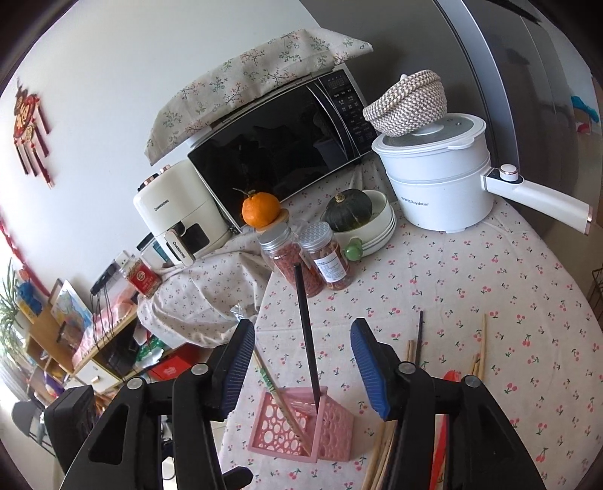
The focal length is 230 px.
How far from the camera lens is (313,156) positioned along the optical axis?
534 mm

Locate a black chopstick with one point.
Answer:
(301, 294)

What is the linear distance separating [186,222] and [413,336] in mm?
611

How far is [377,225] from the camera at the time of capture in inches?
15.88

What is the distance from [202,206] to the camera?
609 mm

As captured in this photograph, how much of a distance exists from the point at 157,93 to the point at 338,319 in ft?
3.21

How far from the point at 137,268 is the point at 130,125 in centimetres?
57.5

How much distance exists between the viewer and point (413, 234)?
1.403ft

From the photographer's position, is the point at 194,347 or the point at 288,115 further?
the point at 194,347

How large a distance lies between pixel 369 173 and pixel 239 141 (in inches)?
14.61

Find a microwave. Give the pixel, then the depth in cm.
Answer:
(279, 143), 49.9 cm

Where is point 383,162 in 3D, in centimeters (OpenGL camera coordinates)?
(14.9, 19.1, -38.3)

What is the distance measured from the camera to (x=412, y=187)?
35.0 centimetres

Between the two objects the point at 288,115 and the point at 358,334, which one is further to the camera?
the point at 288,115

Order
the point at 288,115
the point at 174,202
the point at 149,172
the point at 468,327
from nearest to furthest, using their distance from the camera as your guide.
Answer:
the point at 468,327 < the point at 288,115 < the point at 174,202 < the point at 149,172

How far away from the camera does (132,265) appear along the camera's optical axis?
62.5 cm

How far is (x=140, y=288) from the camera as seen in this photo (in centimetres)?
64.4

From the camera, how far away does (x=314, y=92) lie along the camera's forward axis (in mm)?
441

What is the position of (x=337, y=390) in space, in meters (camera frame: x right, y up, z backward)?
(0.047, -0.172, -0.285)

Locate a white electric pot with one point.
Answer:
(437, 176)

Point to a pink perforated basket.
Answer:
(301, 430)
